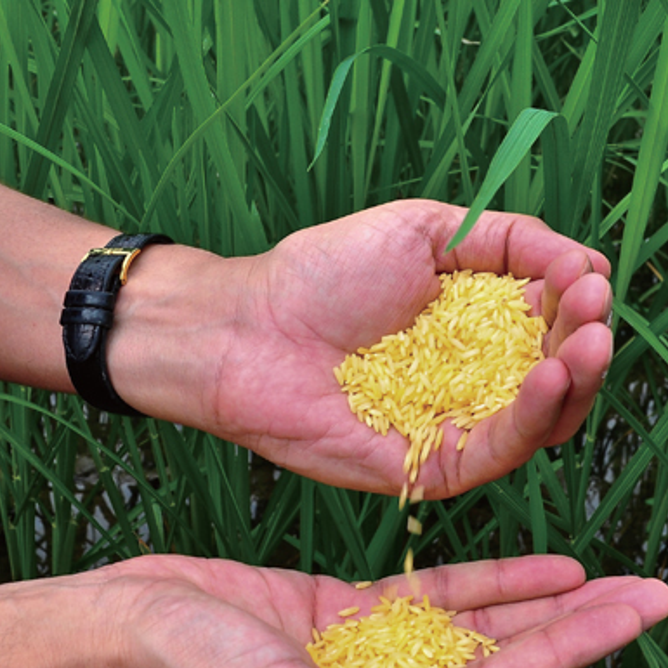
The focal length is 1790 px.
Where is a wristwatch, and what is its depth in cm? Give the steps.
Position in the image: (99, 316)
Edges: (84, 399), (115, 236)
Size in pixels = √((115 - 84)² + (399 - 236)²) = 166 px
True size ≈ 5.5 cm
Depth = focal length · true size / size in pixels = 1790 · 5.5 / 166 = 59.3 cm
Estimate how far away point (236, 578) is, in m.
0.55
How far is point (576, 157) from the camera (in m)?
0.54
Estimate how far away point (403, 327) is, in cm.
59.0
